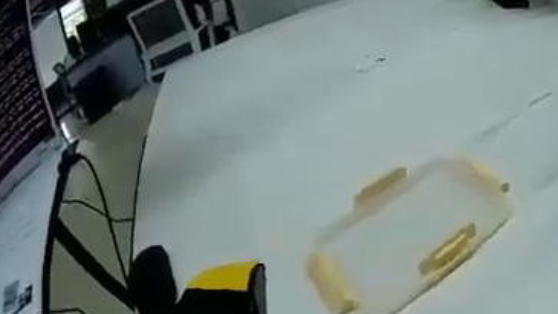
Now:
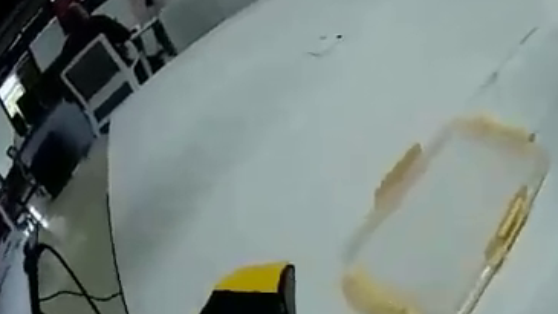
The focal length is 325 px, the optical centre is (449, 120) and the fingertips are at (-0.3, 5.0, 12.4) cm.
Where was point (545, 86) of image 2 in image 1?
[538, 147]
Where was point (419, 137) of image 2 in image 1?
[409, 162]
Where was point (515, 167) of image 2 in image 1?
[479, 208]
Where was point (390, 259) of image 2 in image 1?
[351, 252]
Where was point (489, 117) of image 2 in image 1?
[473, 160]
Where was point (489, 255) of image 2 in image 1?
[424, 271]
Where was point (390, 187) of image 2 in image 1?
[370, 197]
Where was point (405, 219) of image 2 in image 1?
[375, 225]
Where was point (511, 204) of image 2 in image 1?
[454, 236]
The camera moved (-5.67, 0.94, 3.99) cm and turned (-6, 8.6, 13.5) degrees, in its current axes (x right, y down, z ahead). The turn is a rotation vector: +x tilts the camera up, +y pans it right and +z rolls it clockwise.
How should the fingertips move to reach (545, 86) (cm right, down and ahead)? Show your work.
Same point in image 1: (538, 147)
Lens distortion: small
With the camera's turn undone = (538, 147) rotated by (6, -8.6, -13.5) degrees = (487, 98)
Parallax in x = 487 - 545 = -58 px
Pixels from centre = 487 - 449 = 38 px
Depth = (focal length · move right - pixels from centre · move ahead) / parallax = (325 · (-5.67) - 38 · 3.99) / (-58) = (-1842.75 - 151.62) / (-58) = -1994.37 / (-58) = 34.4 cm
Right of the camera ≈ 10.4 cm
Down from the camera ≈ -3.7 cm
Offset = (right, down, depth) - fingertips = (10.4, -3.7, 34.4) - (-0.3, 5.0, 12.4) = (10.7, -8.7, 22.0) cm
Would the fingertips close on that exact spot? no
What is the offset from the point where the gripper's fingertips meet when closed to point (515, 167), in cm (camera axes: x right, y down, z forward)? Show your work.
Same point in image 1: (479, 208)
Lens distortion: small
With the camera's turn undone = (479, 208) rotated by (6, -8.6, -13.5) degrees = (446, 169)
Parallax in x = 446 - 515 = -69 px
Pixels from centre = 446 - 449 = -3 px
Depth = (focal length · move right - pixels from centre · move ahead) / parallax = (325 · (-5.67) - (-3) · 3.99) / (-69) = (-1842.75 - (-11.97)) / (-69) = -1830.78 / (-69) = 26.5 cm
Right of the camera = (x - centre x) · depth / focal length = (515 - 449) · 26.5 / 325 = 5.4 cm
Down from the camera = (y - centre y) · depth / focal length = (167 - 120) · 26.5 / 325 = 3.8 cm
Offset = (right, down, depth) - fingertips = (5.4, 3.8, 26.5) - (-0.3, 5.0, 12.4) = (5.7, -1.2, 14.1) cm
Would the fingertips close on that exact spot? no
